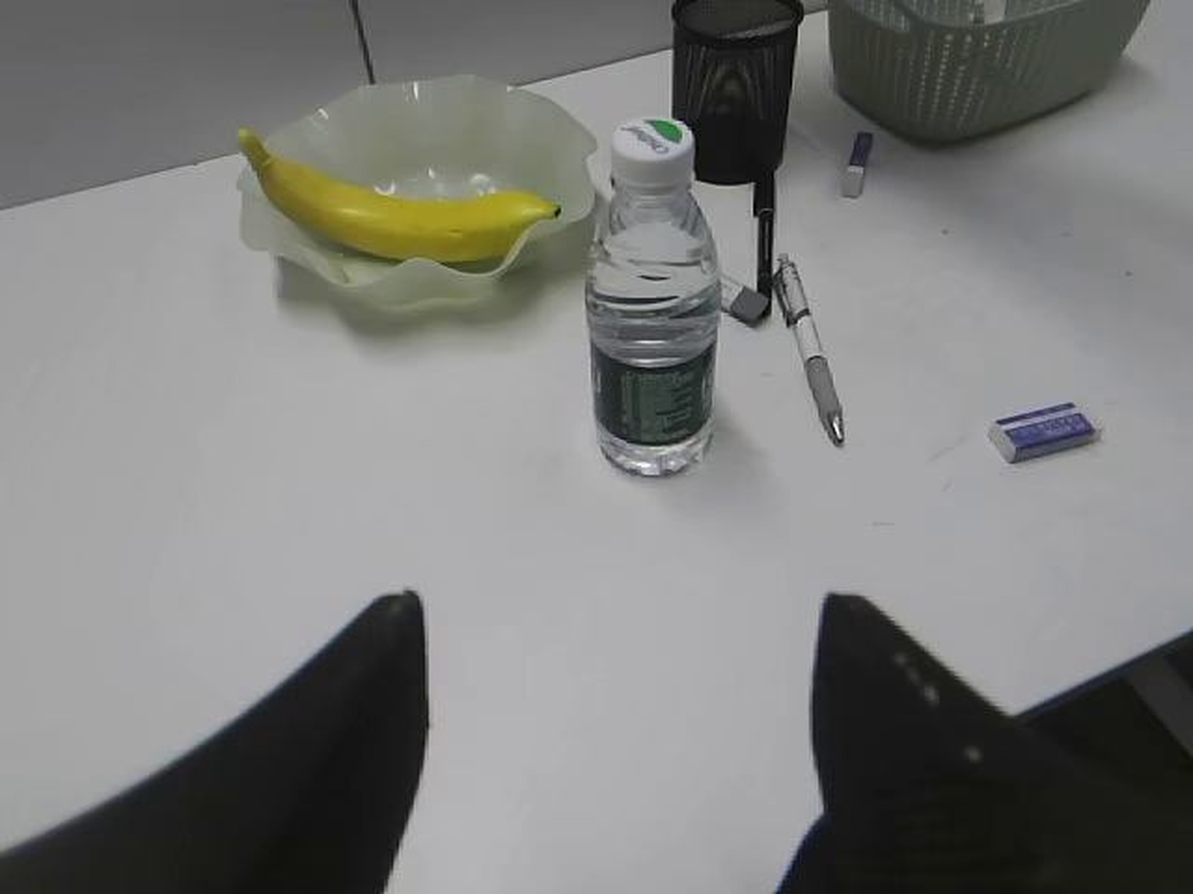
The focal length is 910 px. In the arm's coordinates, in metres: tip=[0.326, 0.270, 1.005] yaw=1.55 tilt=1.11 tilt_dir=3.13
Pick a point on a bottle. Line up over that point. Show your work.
Bottle: pixel (653, 289)
Where the gripper would land: below the image
Gap right in the image ≈ 0.015 m
Gap up in the image ≈ 0.227 m
Image right, in the arm's axes = (cos(yaw), sin(yaw)) = (cos(1.55), sin(1.55)) = (0.021, 1.000)
Image up, in the arm's axes = (-sin(yaw), cos(yaw)) = (-1.000, 0.021)
Move = gap right × image right + gap up × image up = 0.015 × (0.021, 1.000) + 0.227 × (-1.000, 0.021) = (-0.227, 0.020) m
Goal = tip + move = (0.326, 0.270) + (-0.227, 0.020) = (0.099, 0.290) m
Length of the move = √((-0.227)² + 0.020²) = 0.228 m
Lined up already (within 0.02 m)? 0.228 ≥ 0.02, so no
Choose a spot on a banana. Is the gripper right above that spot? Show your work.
Banana: pixel (450, 231)
Where the gripper would land: below the image
Gap right in the image ≈ -0.097 m
Gap up in the image ≈ 0.381 m
Image right, in the arm's axes = (cos(yaw), sin(yaw)) = (cos(1.55), sin(1.55)) = (0.021, 1.000)
Image up, in the arm's axes = (-sin(yaw), cos(yaw)) = (-1.000, 0.021)
Move = gap right × image right + gap up × image up = -0.097 × (0.021, 1.000) + 0.381 × (-1.000, 0.021) = (-0.383, -0.089) m
Goal = tip + move = (0.326, 0.270) + (-0.383, -0.089) = (-0.057, 0.181) m
Length of the move = √((-0.383)² + (-0.089)²) = 0.393 m
Lined up (within 0.02 m)? 0.393 ≥ 0.02, so no
